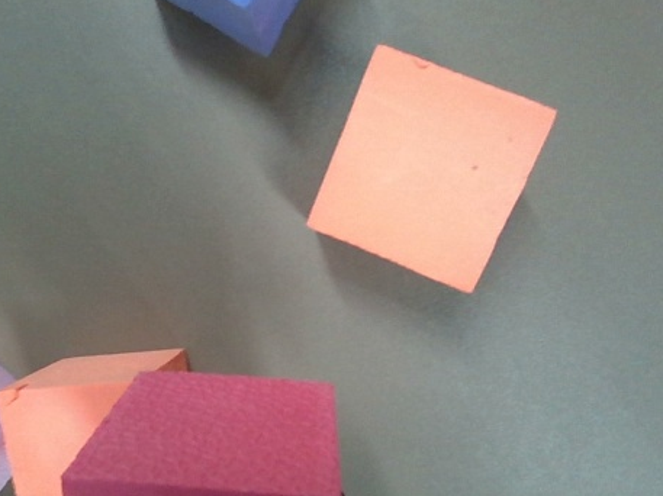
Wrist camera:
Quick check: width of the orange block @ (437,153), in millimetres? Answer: I'd put it at 59 millimetres.
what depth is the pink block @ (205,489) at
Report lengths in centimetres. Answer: About 11.5 centimetres from the camera.
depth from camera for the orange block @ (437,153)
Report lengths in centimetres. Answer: I'd say 17.9 centimetres.
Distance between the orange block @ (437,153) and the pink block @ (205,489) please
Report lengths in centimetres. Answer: They're about 12.8 centimetres apart.
